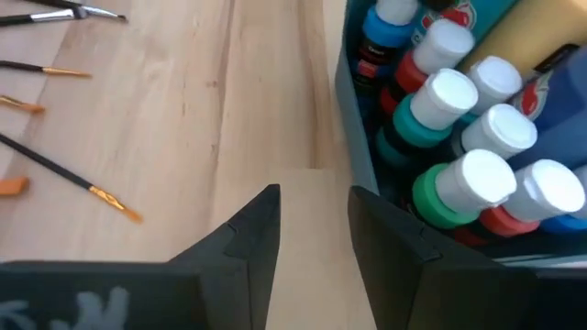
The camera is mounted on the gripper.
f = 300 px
Centering the tool tip on the dark brush handle at (16, 19) calls for a sideways translation of 24.0 cm left.
The forward offset of the dark brush handle at (16, 19) from the gripper's fingertips along the tool axis is 17.8 cm.
The left/right displacement of the white cap at (475, 182) relative to the tool tip is 7.2 cm right.
Only counting the approach direction, the white cap at (475, 182) is forward of the fingertip plane by 2.5 cm.
In the camera picture, the jaws need to travel toward the dark brush handle at (16, 19) by going up.
